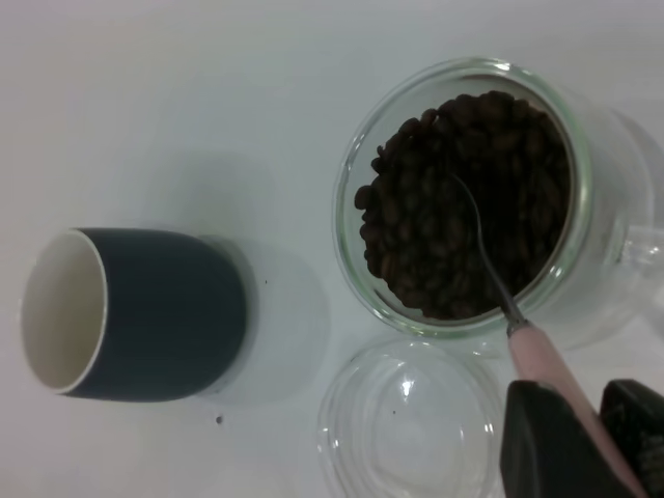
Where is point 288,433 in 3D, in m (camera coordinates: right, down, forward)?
(-0.019, 0.091, 0.322)

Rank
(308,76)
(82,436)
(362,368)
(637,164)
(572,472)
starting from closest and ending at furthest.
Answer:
(572,472), (637,164), (362,368), (308,76), (82,436)

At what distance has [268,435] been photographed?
33.0 centimetres

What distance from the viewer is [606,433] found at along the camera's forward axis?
123 mm

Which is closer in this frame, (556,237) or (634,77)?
(556,237)

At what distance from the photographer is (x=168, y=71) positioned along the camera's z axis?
1.350 ft

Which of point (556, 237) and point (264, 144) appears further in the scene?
point (264, 144)

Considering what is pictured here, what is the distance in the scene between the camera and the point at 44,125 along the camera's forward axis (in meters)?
0.502

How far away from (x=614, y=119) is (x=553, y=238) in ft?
0.265

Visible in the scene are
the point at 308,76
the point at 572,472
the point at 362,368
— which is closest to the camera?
the point at 572,472

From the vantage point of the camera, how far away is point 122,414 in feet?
1.337

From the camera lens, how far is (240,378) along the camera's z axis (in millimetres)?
346

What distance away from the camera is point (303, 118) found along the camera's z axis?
336mm

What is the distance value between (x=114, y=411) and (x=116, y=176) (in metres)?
0.157

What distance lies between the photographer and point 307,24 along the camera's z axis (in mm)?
341

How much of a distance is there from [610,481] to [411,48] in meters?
0.246

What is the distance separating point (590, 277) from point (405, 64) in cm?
13.2

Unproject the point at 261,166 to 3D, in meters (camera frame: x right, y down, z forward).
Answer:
(-0.036, -0.049, 0.352)

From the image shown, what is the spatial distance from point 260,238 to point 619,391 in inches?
9.79

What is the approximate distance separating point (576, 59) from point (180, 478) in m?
0.300

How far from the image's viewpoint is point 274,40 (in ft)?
1.166

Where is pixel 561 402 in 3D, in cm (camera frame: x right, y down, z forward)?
(4.2, 2.6, 11.2)
